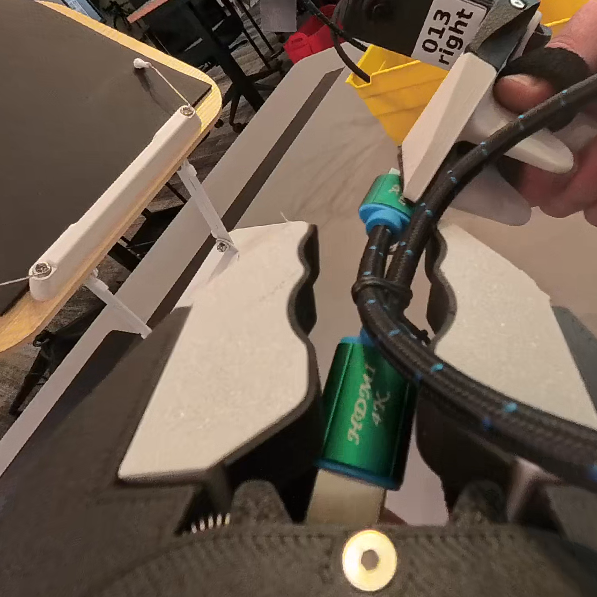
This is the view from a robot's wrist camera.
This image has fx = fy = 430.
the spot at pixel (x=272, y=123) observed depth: 78.4 centimeters
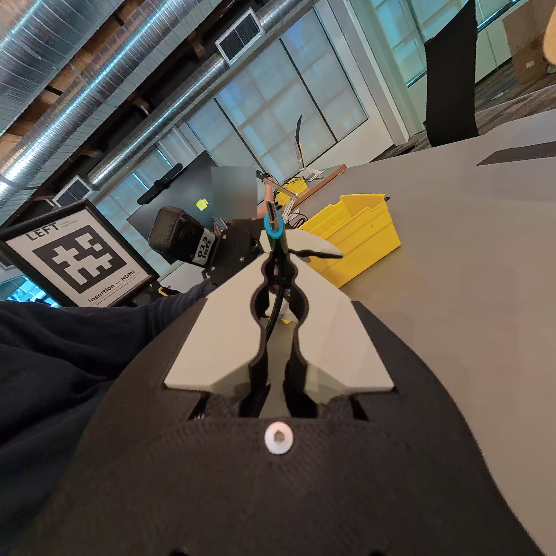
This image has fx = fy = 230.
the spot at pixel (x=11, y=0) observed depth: 166.3 centimeters
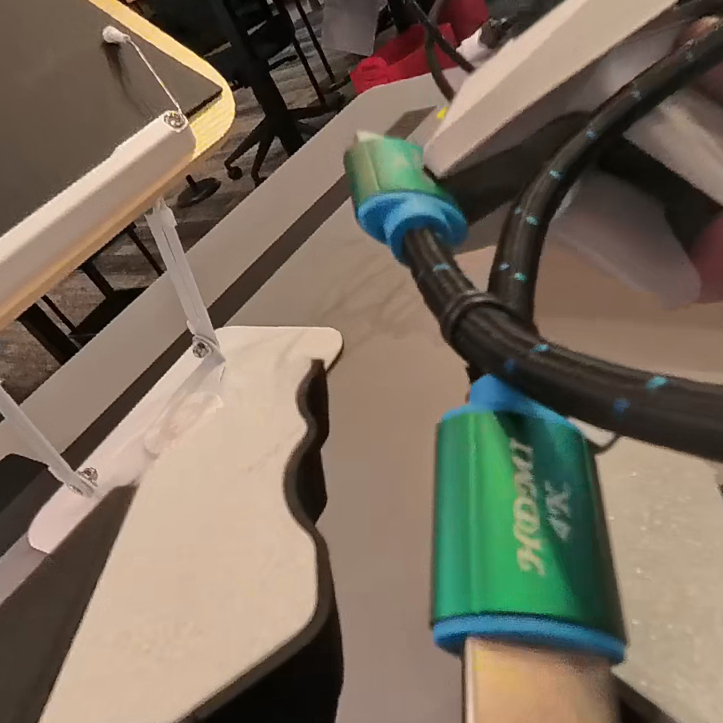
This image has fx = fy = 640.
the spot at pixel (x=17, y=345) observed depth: 294.9 centimeters
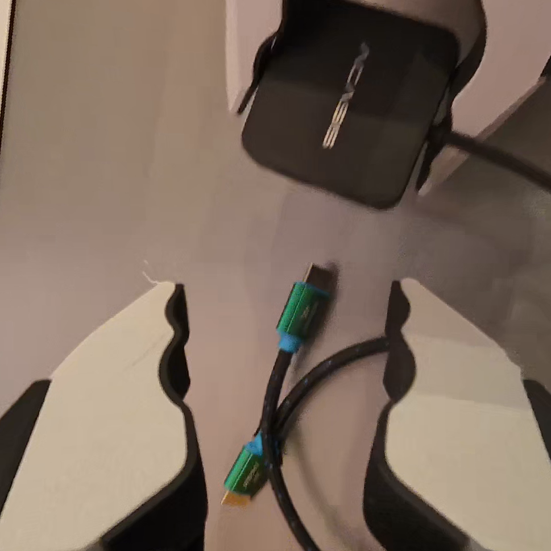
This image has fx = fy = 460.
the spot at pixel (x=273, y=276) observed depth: 23.5 centimeters
